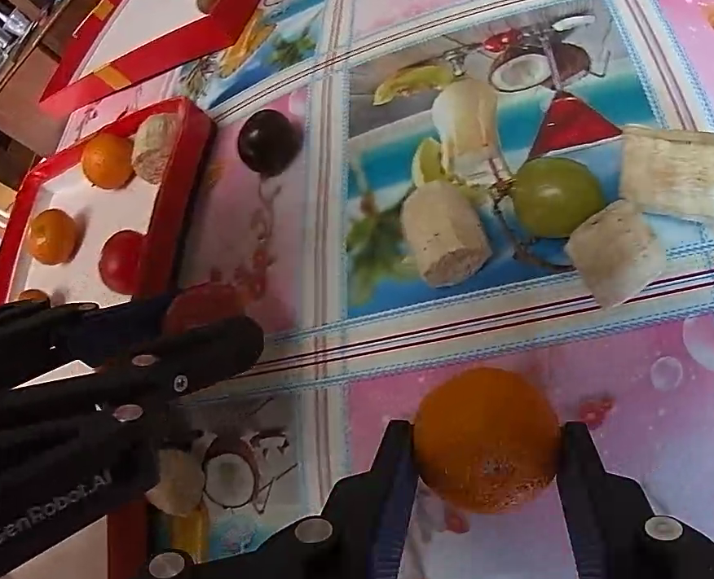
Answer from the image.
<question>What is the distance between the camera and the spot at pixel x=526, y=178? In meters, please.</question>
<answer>0.142 meters.</answer>
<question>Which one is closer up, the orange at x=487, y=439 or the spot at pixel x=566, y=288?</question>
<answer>The orange at x=487, y=439.</answer>
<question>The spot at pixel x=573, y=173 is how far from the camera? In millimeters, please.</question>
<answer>134 millimeters.</answer>
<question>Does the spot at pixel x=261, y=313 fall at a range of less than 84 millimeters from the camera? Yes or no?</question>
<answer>No.</answer>
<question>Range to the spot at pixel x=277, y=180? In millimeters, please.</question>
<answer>227 millimeters.</answer>
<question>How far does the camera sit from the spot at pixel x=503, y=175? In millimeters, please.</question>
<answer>170 millimeters.</answer>
